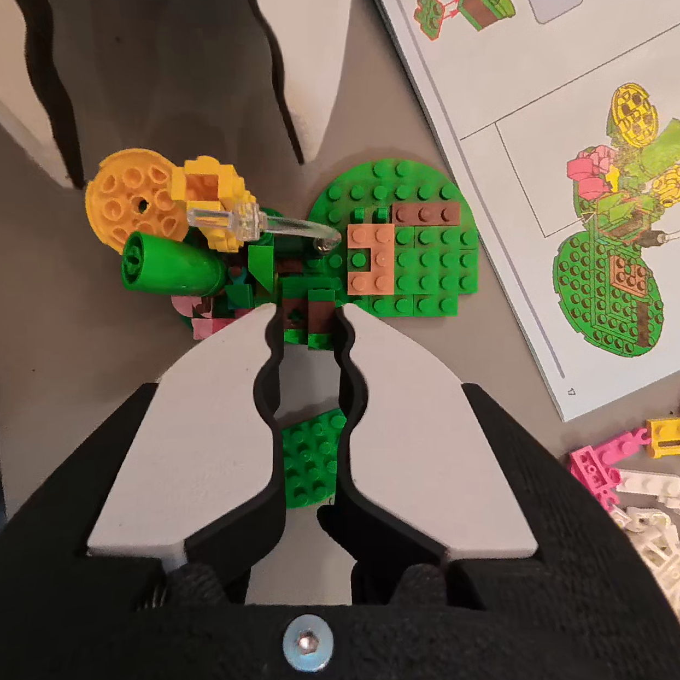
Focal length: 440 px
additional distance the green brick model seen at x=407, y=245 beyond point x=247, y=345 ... 5.4 cm
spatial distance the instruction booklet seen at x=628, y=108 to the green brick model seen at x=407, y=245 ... 9.1 cm
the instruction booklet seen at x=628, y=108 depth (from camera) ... 16.2 cm
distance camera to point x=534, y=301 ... 17.0 cm
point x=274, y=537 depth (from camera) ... 7.5 cm
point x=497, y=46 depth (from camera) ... 15.6 cm
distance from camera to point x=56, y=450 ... 16.9 cm
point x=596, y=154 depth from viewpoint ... 16.4 cm
